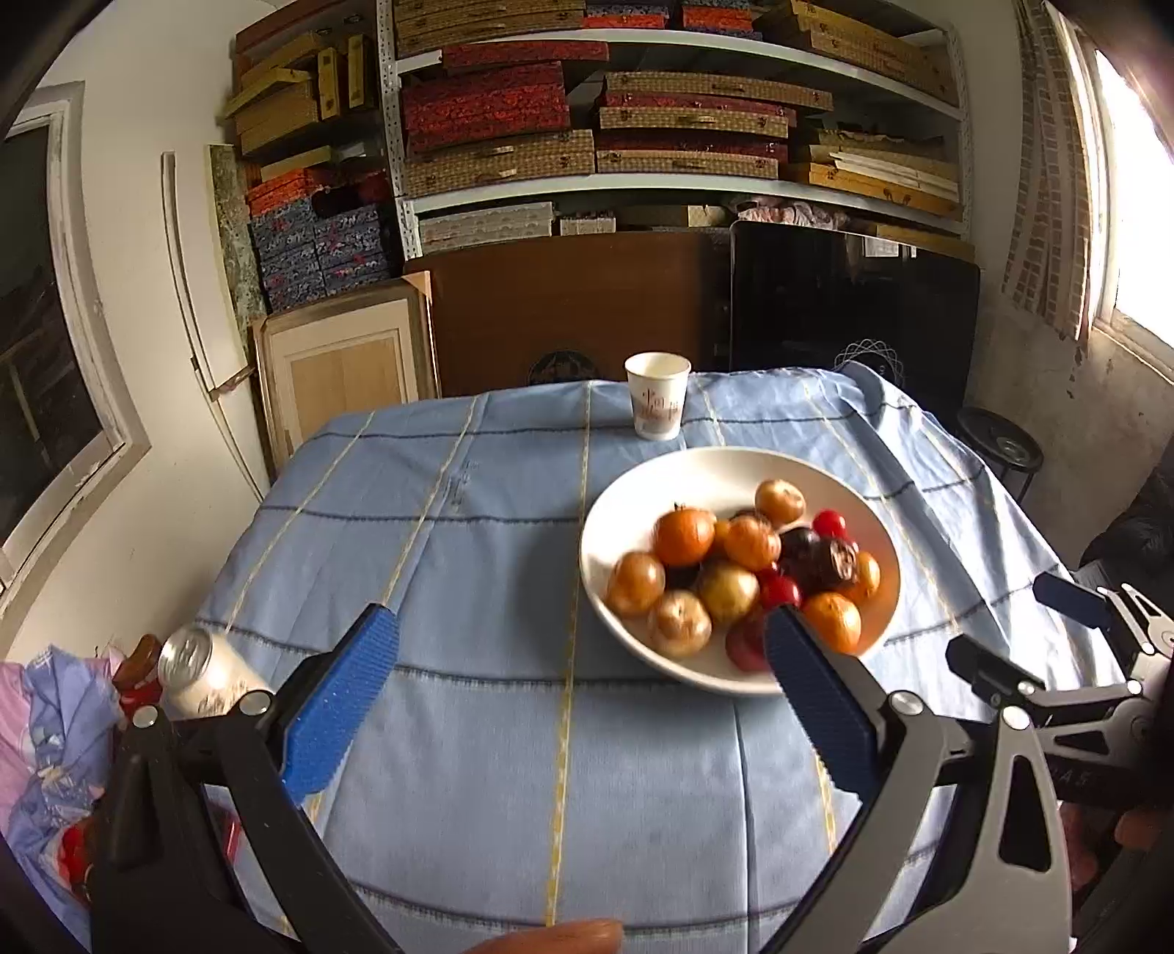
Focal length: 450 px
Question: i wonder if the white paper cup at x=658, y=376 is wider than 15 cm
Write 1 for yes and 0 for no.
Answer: 0

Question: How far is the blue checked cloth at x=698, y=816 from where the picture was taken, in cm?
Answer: 20 cm.

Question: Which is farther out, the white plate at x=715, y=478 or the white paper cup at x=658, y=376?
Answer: The white paper cup.

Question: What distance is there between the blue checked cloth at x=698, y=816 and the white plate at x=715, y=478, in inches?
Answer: 12 in.

